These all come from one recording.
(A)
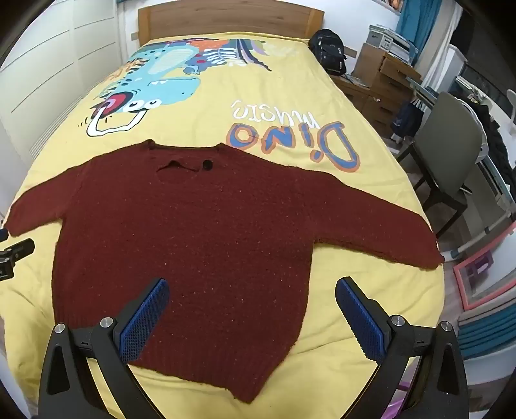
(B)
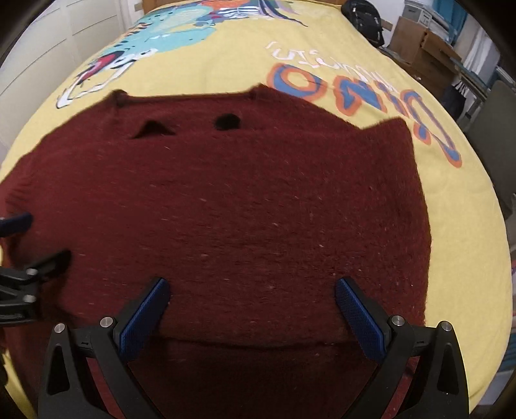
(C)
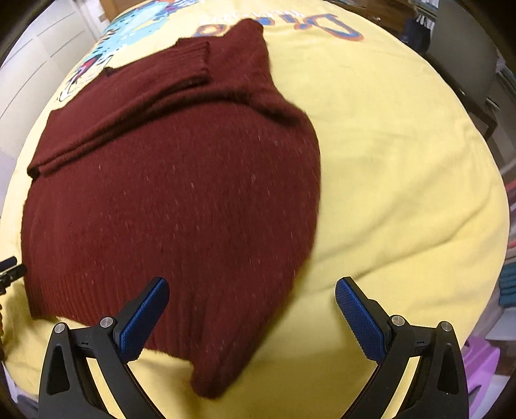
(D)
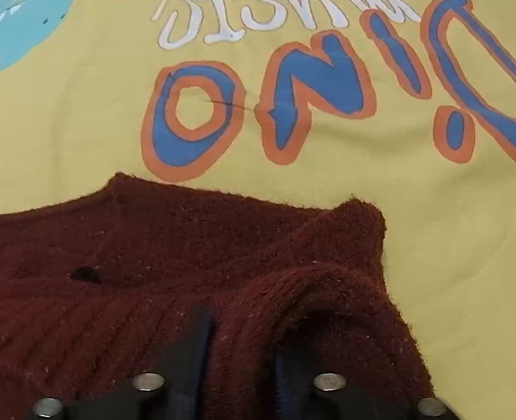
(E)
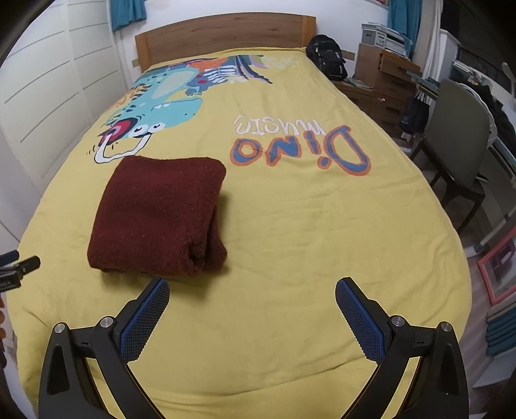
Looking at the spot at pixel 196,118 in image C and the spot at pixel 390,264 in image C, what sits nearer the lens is the spot at pixel 390,264 in image C.
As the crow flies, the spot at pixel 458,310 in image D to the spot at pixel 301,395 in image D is 13.3cm.
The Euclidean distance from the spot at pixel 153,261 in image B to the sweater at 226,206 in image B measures 5.4cm.
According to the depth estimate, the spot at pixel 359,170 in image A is 44.8cm from the camera.
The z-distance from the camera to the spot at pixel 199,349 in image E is 22.9cm.
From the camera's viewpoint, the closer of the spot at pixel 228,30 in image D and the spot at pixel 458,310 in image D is the spot at pixel 458,310 in image D.
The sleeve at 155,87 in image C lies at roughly 16.4cm from the camera.
